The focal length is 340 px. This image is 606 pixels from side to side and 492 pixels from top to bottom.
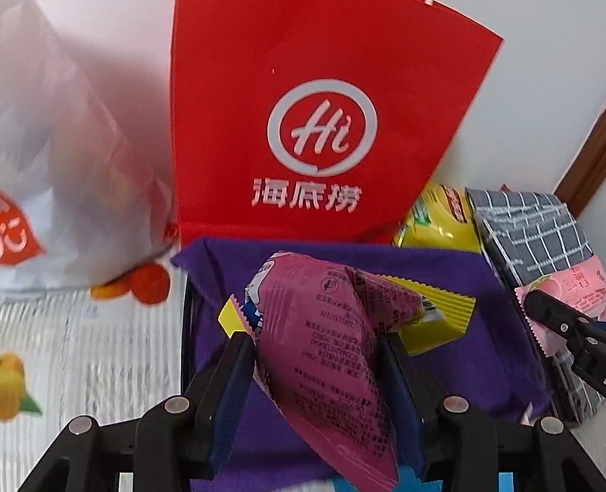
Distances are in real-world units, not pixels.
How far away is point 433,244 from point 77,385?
393mm

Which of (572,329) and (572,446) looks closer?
(572,446)

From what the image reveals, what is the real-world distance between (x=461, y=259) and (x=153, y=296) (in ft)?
1.105

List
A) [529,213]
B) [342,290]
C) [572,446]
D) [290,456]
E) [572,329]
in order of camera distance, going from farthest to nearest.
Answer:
[529,213]
[290,456]
[572,329]
[342,290]
[572,446]

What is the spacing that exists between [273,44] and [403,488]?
0.293 m

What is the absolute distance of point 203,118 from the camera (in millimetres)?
219

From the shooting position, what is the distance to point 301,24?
0.581 feet

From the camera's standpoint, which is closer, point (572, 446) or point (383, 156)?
point (572, 446)

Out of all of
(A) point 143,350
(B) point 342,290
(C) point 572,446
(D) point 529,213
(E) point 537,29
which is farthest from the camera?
(D) point 529,213

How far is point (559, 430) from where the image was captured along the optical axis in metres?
0.053

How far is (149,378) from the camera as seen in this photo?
0.239 metres

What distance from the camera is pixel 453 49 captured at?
0.194 m

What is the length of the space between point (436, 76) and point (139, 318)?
316 mm

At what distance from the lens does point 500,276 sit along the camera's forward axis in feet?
1.178

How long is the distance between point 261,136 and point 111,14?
0.204 m

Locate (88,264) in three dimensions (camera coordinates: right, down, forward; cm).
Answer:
(-18.3, 1.4, 24.5)

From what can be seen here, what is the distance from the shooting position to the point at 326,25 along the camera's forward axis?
180mm

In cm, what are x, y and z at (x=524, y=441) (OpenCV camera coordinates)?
(5.3, 4.7, 5.7)

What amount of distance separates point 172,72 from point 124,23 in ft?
0.453

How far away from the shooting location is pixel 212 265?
0.300 metres

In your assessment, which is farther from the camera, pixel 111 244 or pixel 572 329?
pixel 111 244

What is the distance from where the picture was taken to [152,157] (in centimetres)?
34.0

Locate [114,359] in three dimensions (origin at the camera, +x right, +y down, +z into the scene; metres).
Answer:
(-0.160, 0.094, 0.240)
